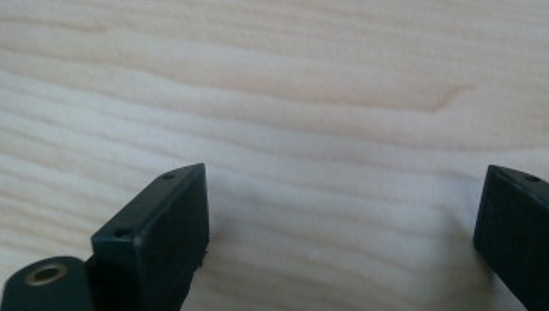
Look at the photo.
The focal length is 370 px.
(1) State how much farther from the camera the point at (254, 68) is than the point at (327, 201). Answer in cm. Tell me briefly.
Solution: I'd say 2.6 centimetres.
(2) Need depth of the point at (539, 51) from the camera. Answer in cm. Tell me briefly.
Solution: Estimated at 12.8 centimetres.
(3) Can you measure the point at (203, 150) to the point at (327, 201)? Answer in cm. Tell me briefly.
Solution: About 4.2 centimetres.
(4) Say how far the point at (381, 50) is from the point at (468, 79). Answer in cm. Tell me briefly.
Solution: About 3.2 centimetres apart.
